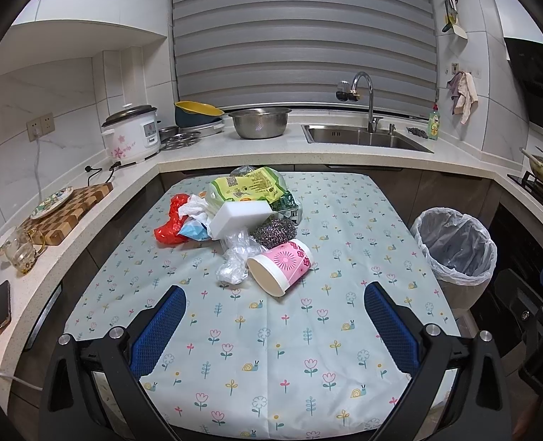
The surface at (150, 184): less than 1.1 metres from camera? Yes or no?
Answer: Yes
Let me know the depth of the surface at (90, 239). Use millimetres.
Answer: 406
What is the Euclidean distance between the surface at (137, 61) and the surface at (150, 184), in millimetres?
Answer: 949
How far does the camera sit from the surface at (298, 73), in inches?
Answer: 40.4
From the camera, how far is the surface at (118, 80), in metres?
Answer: 0.868
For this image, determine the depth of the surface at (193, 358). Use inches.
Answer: 9.2
